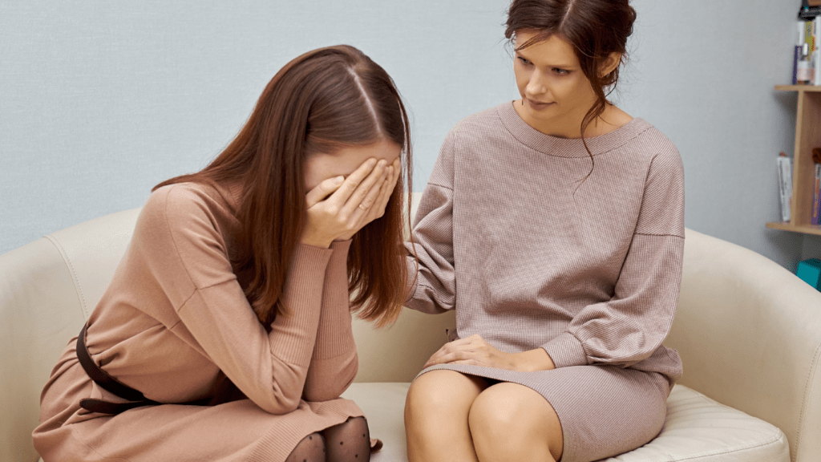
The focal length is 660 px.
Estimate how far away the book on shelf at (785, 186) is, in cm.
263.1
